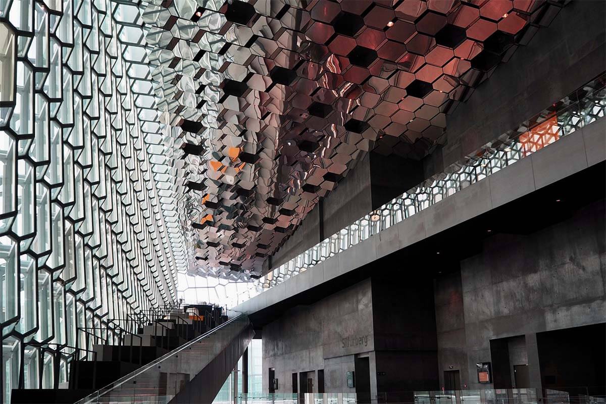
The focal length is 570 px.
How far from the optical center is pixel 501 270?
18.5 m

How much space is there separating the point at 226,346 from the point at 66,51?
418 inches

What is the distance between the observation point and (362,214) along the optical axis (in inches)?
1016

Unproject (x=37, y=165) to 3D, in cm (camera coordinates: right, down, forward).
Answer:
(-606, -82, 1300)

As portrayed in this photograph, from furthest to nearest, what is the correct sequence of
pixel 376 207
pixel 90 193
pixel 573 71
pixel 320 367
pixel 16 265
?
pixel 320 367 > pixel 376 207 > pixel 90 193 > pixel 573 71 > pixel 16 265

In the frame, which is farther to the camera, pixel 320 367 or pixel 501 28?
pixel 320 367

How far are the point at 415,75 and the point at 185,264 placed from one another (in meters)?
47.7

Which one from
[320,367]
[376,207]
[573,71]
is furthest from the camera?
[320,367]

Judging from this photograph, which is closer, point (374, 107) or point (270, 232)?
point (374, 107)

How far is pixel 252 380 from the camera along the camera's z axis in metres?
62.9

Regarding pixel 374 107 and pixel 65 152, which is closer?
pixel 65 152

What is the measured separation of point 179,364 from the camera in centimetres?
1029

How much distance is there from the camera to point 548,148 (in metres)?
13.1

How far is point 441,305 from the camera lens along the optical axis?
957 inches

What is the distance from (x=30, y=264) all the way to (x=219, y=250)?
100ft

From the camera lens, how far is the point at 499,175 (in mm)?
14602

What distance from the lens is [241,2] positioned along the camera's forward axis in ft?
51.0

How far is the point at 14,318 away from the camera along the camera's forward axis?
35.8 feet

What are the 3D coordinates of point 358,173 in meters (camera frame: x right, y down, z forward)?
(2.61, -1.31, 26.59)

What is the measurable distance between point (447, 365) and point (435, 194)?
30.5ft

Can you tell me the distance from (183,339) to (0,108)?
896 centimetres

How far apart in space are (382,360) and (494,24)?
13827 mm

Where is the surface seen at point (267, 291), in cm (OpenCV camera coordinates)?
(-204, 521, 3306)
